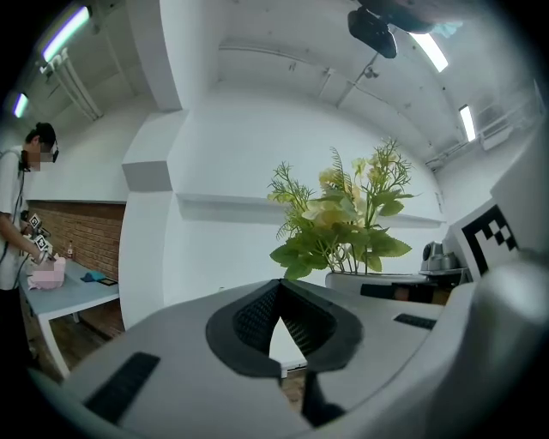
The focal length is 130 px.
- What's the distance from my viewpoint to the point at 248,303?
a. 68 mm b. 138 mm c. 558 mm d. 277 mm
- a. 68 mm
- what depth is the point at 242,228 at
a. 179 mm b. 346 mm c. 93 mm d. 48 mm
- b. 346 mm
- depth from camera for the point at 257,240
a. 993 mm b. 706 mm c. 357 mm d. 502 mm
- c. 357 mm
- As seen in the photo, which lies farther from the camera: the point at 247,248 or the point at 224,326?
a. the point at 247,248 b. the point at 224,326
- a. the point at 247,248
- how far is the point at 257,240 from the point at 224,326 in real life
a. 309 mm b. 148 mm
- a. 309 mm
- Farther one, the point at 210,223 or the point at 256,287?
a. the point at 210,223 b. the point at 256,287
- a. the point at 210,223
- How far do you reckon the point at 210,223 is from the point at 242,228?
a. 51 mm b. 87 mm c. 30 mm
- b. 87 mm
